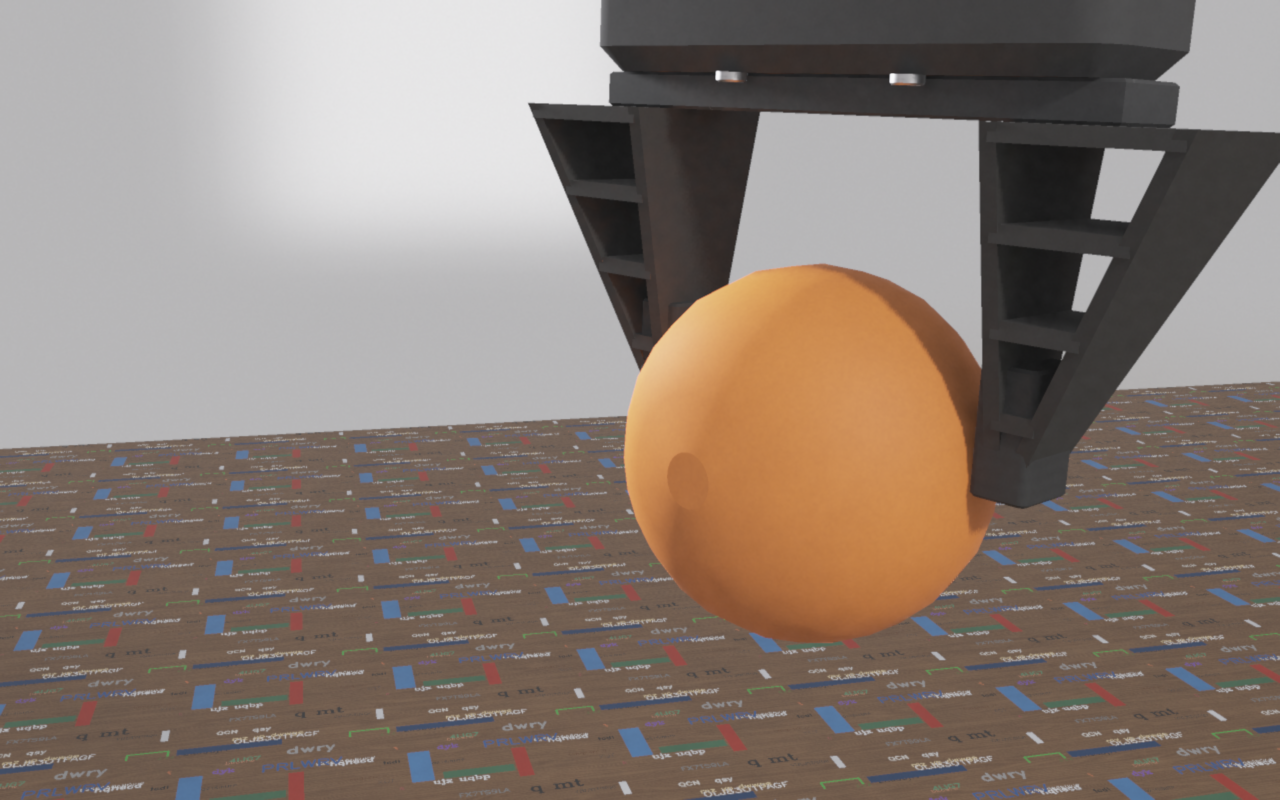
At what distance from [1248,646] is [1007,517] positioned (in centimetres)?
89.2

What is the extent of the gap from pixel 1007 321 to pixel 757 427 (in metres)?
0.037

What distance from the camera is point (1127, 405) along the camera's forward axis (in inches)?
189.53

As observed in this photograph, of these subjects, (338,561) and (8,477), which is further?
(8,477)

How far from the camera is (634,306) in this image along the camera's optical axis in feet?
0.795

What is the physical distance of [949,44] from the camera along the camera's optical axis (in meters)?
0.179

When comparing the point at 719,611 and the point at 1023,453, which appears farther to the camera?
the point at 719,611

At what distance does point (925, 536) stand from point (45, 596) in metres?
3.029

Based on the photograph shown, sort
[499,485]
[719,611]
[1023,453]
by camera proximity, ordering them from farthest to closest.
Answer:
[499,485]
[719,611]
[1023,453]

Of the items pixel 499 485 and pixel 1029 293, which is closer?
pixel 1029 293

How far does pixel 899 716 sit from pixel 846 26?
2256 millimetres

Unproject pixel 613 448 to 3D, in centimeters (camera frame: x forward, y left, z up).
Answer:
(417.1, 8.3, -15.2)

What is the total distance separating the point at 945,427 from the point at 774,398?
0.083ft

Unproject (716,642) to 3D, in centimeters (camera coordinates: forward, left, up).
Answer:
(264.4, -15.2, -48.3)

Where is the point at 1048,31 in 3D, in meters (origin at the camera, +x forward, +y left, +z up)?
(0.168, -0.052, 0.047)

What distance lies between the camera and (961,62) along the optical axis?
0.593 ft

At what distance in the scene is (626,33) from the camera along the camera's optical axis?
0.224 m

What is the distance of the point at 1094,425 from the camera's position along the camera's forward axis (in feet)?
14.771

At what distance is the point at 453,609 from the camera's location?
2815 millimetres

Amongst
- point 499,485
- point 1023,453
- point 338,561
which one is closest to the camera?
point 1023,453

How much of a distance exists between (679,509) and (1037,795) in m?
2.041

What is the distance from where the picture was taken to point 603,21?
8.97 inches

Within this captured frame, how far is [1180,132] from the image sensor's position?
0.156 meters
